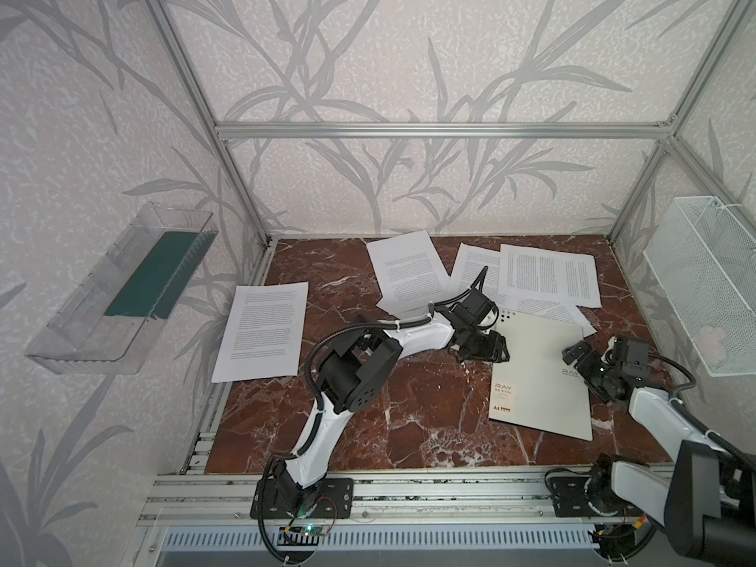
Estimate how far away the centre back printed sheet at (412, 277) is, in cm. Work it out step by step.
True size ≈ 21.3 cm
Opposite edges: (379, 285), (445, 269)
Size in pixels = √((445 - 379)² + (285 - 269)²) = 68 px
Focal length ≈ 370 px
Distance from the camera = focal length × true size / size in pixels = 370 × 21.3 / 68 = 115.9 cm
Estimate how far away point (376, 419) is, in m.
0.862
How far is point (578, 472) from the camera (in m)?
0.735
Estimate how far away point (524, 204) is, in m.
1.190
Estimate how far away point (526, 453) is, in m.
0.815
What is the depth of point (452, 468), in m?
0.801
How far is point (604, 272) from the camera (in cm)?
115.6
